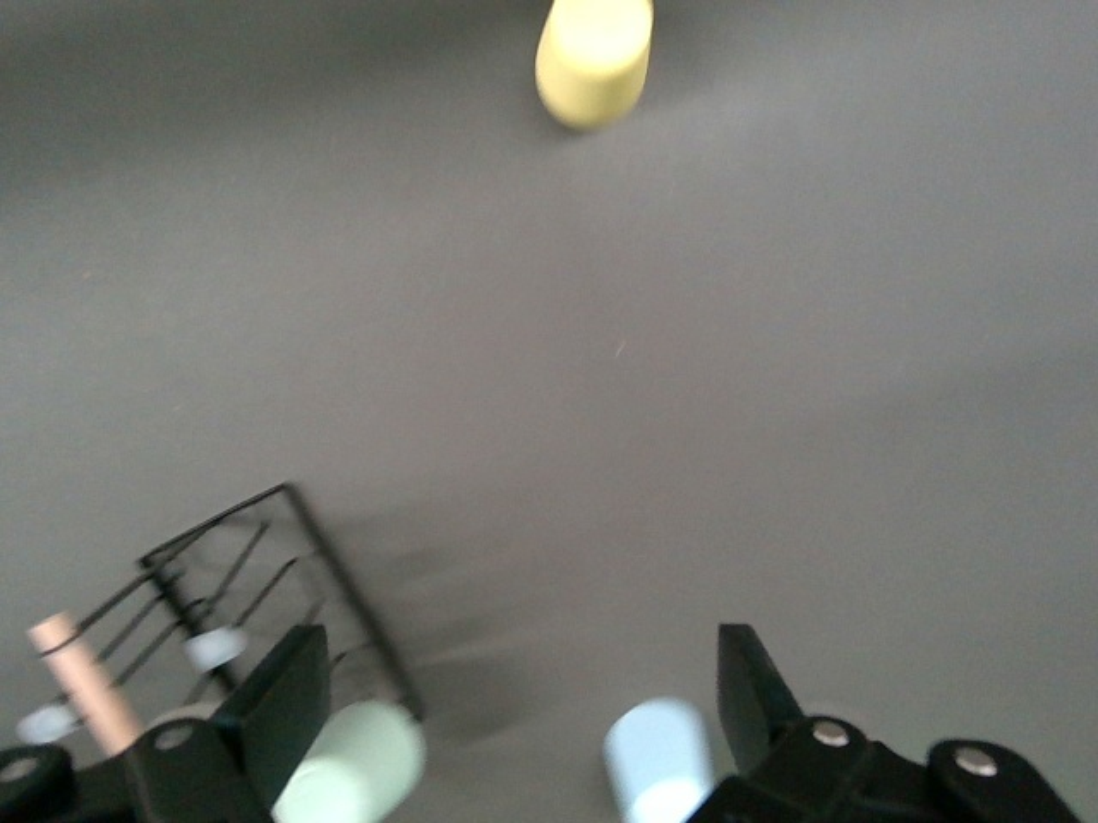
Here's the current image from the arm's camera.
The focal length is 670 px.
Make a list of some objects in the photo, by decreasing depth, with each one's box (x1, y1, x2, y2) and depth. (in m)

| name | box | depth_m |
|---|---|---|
| black wire rack | [77, 484, 424, 724] | 0.524 |
| light blue cup | [604, 698, 714, 823] | 0.503 |
| yellow cup | [535, 0, 654, 129] | 0.374 |

